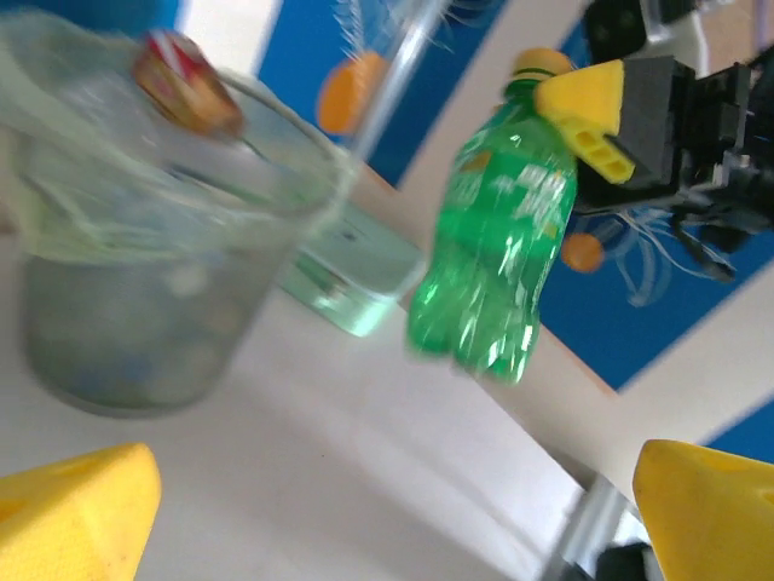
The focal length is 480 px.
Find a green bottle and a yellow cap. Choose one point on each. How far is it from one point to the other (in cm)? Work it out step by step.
Green bottle: pixel (512, 187), depth ~ 20.8 cm
Yellow cap: pixel (536, 63), depth ~ 23.8 cm
Difference in the image plane ~ 7.2 cm
Depth difference = 23.8 - 20.8 = 3.0 cm
Total distance = sqrt(difference in the image plane**2 + depth difference**2) = sqrt(7.2**2 + 3.0**2) = 7.8 cm
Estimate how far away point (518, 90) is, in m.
0.24
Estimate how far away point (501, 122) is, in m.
0.23
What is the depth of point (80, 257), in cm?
32.8
